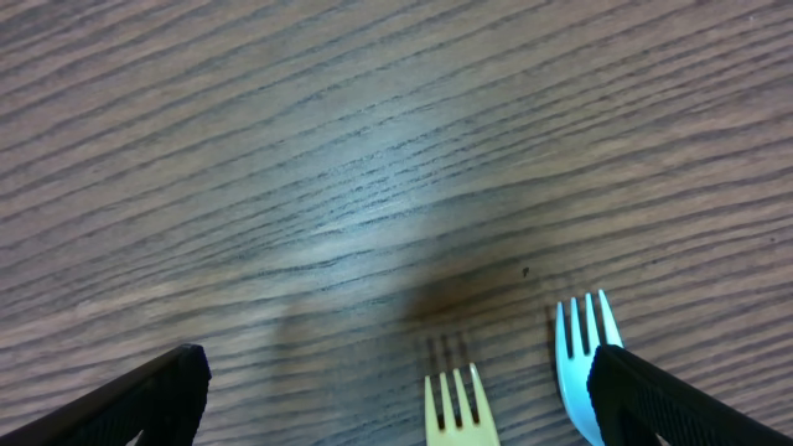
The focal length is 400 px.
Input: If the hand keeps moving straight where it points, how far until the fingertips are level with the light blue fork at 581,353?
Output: roughly 37 mm
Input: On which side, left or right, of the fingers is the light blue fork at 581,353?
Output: right
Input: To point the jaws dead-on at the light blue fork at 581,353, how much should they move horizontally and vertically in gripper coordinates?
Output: 66 mm to the right / 29 mm down
